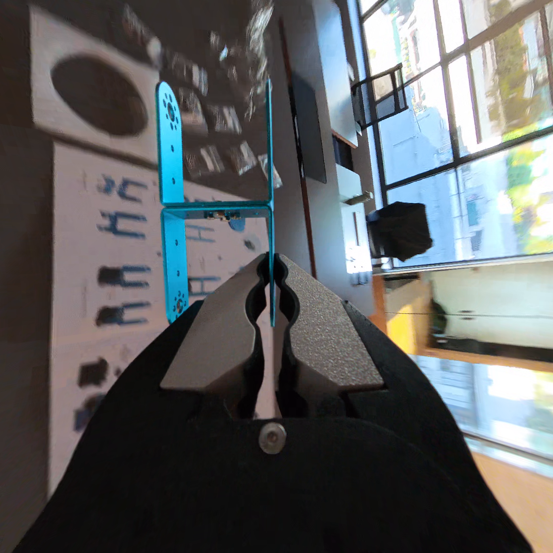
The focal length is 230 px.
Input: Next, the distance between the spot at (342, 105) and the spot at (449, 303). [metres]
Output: 2.2 metres
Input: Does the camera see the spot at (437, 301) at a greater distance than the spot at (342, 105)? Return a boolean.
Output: true
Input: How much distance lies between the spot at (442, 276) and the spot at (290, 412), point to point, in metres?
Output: 2.7 metres
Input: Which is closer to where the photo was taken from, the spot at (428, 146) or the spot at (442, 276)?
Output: the spot at (442, 276)
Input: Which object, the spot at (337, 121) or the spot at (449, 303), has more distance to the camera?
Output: the spot at (449, 303)
